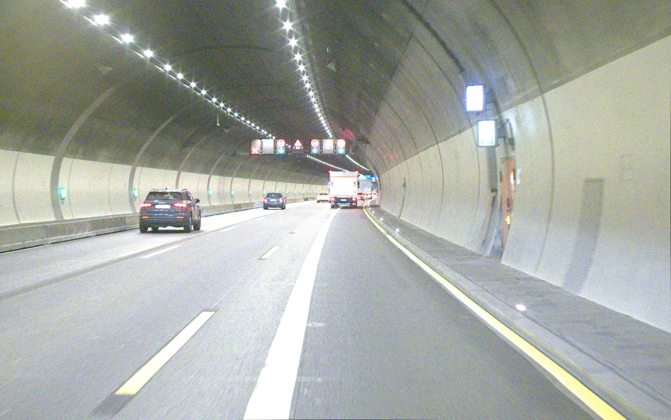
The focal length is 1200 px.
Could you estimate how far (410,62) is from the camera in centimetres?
3556

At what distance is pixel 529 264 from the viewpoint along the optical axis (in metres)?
21.2

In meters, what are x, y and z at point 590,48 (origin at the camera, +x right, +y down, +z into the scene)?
(3.42, -2.08, 15.89)

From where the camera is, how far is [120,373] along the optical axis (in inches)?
375

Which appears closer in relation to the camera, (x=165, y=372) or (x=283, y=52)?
(x=165, y=372)

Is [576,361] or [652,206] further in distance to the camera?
[652,206]

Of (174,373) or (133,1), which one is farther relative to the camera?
(133,1)

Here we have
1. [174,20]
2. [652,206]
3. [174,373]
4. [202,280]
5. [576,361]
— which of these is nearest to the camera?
[174,373]

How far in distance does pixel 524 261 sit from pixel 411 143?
37098mm

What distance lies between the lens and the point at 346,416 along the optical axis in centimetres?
803

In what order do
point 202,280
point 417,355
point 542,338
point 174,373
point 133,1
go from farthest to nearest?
point 133,1
point 202,280
point 542,338
point 417,355
point 174,373

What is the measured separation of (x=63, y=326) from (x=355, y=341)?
3027 millimetres

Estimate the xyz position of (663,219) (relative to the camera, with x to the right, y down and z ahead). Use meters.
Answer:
(3.66, 0.15, 13.27)

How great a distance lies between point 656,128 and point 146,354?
21.3 ft

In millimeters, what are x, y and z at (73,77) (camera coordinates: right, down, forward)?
(-10365, -5089, 47752)

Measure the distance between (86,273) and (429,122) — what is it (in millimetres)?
24593

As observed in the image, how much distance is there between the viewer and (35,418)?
758 centimetres

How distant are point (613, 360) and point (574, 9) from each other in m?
6.44

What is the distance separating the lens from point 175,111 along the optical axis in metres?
72.1

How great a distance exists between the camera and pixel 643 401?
28.3 feet

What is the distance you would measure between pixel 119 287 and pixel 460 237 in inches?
719

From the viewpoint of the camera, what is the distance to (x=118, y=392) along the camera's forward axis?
8.65m

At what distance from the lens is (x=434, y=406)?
857cm
